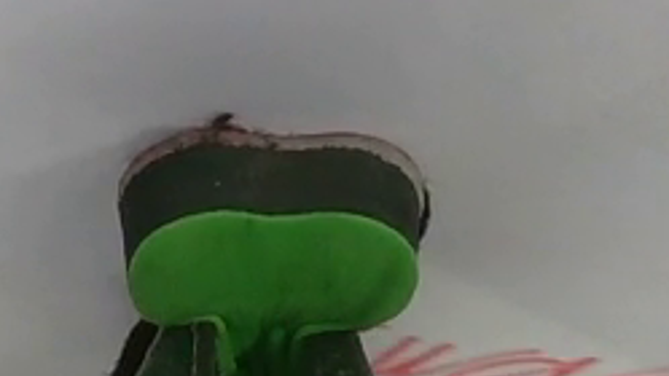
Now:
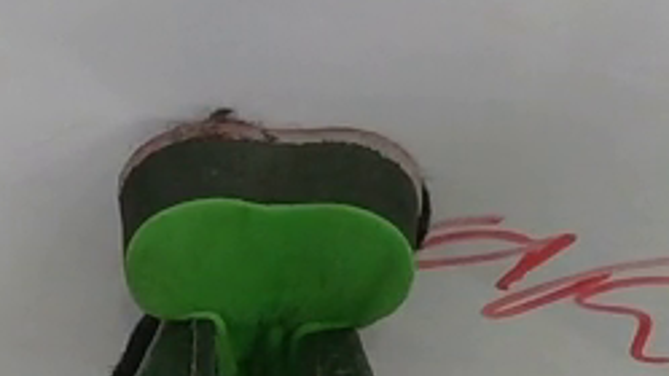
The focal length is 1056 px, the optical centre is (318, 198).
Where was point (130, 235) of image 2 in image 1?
moved
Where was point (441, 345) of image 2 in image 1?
out of view
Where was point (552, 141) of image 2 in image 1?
[585, 292]
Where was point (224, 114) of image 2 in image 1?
moved
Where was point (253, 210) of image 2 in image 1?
moved
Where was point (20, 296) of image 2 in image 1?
out of view
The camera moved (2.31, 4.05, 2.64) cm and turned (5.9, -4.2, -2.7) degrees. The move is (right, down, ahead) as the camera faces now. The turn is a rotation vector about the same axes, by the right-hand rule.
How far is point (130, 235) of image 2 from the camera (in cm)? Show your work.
In image 1: it moved, so can't triangulate
Depth ≈ 12.9 cm
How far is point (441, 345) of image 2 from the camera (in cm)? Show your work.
In image 1: out of view, so can't triangulate
Depth ≈ 16.3 cm
